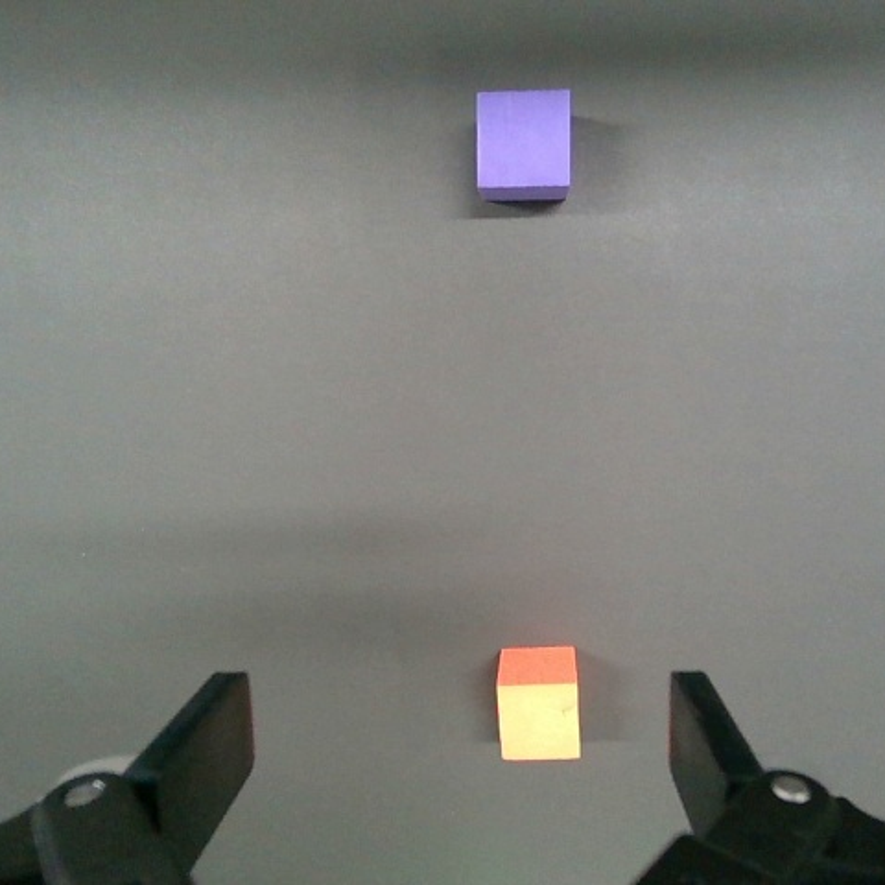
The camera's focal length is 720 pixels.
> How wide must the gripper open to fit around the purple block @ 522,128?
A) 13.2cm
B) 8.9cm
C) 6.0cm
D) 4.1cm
C
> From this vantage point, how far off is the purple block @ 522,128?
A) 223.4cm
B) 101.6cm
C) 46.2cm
C
